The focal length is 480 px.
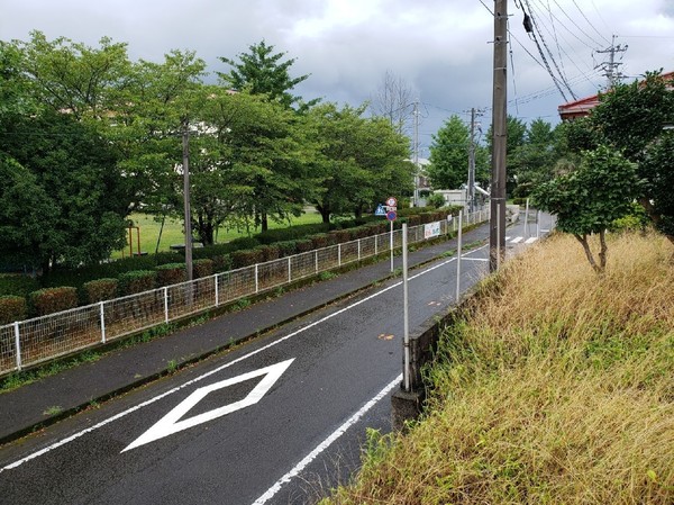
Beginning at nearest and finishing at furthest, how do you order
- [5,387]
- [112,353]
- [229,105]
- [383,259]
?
1. [5,387]
2. [112,353]
3. [229,105]
4. [383,259]

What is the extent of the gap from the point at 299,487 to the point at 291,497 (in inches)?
6.7

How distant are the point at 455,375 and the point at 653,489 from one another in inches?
85.4

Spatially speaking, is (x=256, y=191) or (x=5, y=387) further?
(x=256, y=191)

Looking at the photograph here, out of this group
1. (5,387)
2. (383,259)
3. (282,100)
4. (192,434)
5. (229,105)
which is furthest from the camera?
(282,100)

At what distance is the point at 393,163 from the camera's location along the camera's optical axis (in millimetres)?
23312

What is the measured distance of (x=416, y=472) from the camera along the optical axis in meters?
3.91

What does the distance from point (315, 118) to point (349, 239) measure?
5.99 metres

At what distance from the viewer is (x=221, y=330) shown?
10578mm

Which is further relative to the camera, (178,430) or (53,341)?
(53,341)

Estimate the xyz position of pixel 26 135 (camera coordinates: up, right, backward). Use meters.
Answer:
(2.68, -7.13, -11.02)

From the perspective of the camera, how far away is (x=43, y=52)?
11.9 metres

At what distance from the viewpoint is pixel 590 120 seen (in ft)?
33.2

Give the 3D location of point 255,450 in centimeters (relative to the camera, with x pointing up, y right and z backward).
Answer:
(-231, -95, -561)

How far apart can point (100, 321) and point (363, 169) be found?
50.1 feet

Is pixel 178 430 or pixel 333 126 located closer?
pixel 178 430

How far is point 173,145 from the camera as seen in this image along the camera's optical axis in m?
12.4

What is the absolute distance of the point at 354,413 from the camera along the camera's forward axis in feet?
21.2

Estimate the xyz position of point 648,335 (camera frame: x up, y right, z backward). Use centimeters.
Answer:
(-108, 406, -627)

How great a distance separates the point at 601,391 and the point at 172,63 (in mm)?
13228

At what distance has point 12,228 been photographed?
10.4m

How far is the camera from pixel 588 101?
19.4 m

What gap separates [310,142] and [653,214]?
40.4 ft
